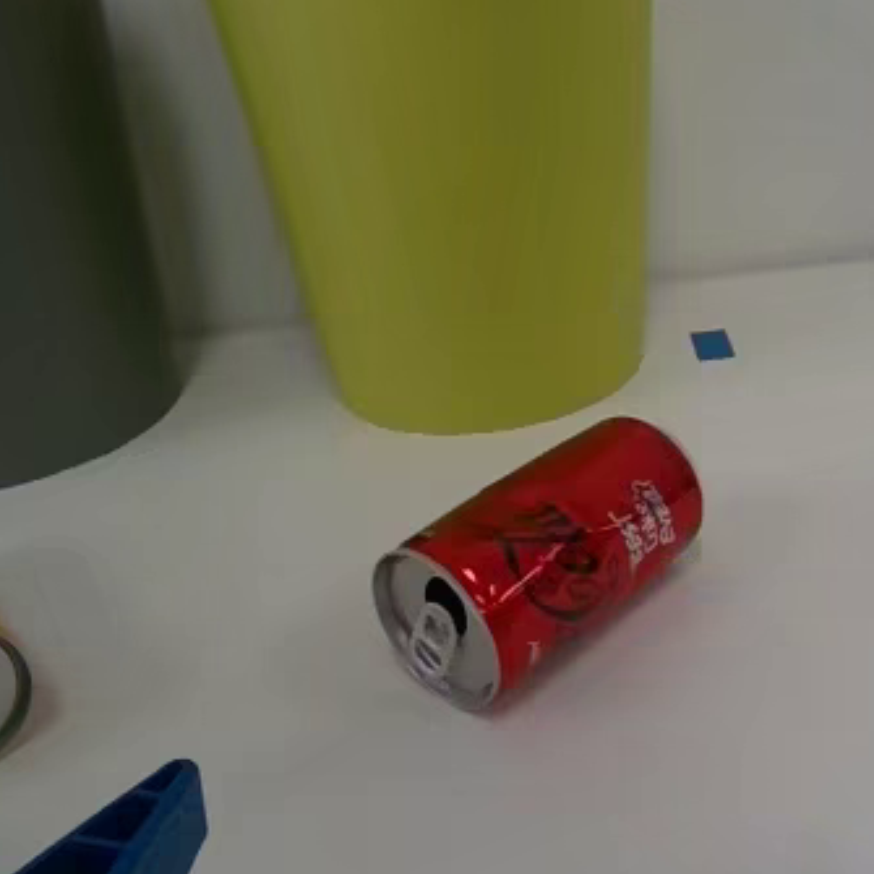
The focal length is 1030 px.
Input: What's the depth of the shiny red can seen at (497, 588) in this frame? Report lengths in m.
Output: About 0.283 metres
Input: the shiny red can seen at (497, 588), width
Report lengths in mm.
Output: About 53 millimetres
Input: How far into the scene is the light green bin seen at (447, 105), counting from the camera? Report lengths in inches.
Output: About 15.3 inches
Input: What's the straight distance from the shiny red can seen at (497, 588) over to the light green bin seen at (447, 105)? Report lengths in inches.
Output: About 8.1 inches
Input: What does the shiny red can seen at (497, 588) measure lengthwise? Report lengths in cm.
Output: About 11.1 centimetres
